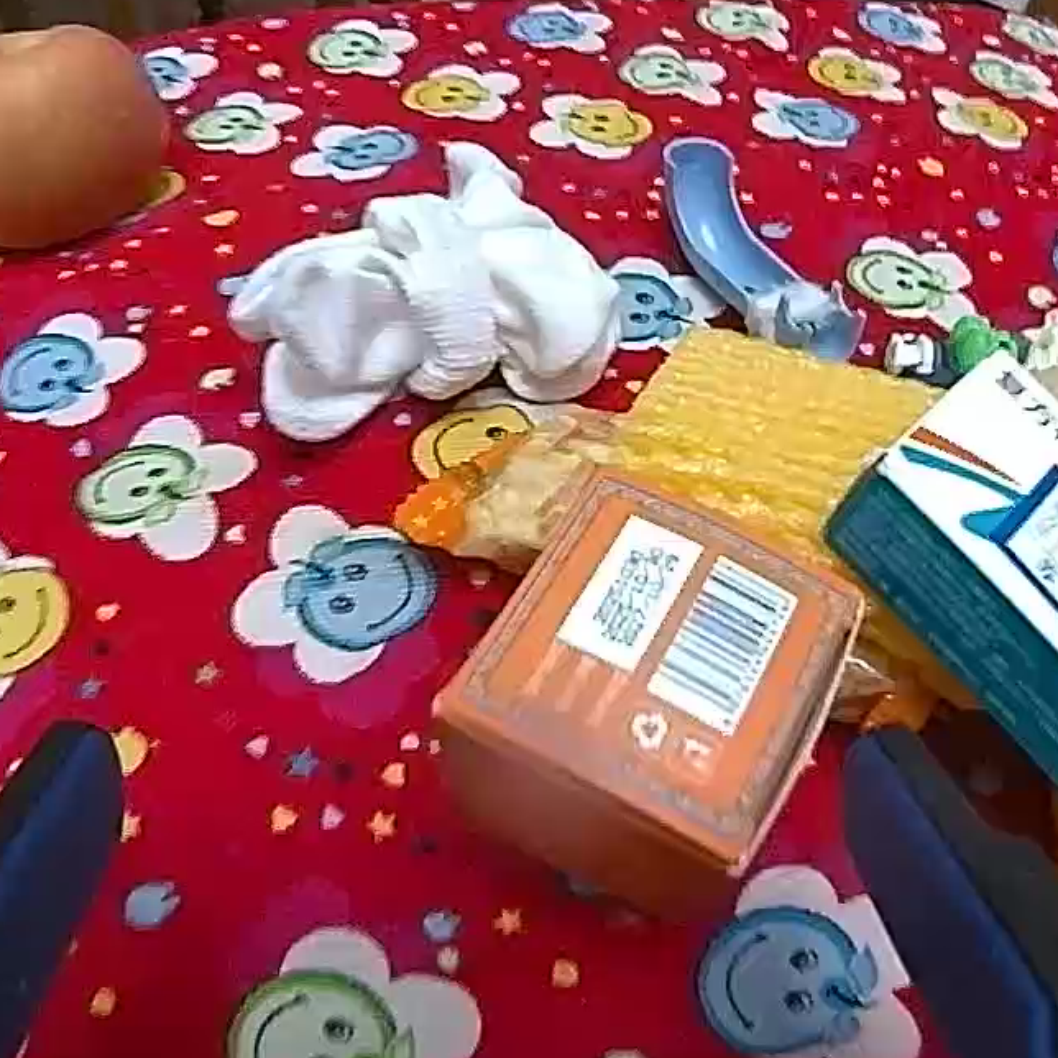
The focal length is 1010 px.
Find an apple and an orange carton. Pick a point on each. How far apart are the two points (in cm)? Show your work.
Apple: pixel (45, 137), depth ≈ 24.6 cm
Orange carton: pixel (644, 687), depth ≈ 12.3 cm
Offset in the image plane ≈ 18.2 cm
Depth offset = 24.6 - 12.3 = 12.3 cm
Total distance = √(offset in the image plane² + depth offset²) = √(18.2² + 12.3²) = 22.0 cm
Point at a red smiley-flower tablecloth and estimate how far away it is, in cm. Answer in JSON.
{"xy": [209, 851], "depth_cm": 15.6}
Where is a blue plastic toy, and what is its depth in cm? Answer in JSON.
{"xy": [751, 243], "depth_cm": 24.5}
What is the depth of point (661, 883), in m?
0.128
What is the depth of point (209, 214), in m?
0.275
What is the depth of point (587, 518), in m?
0.138
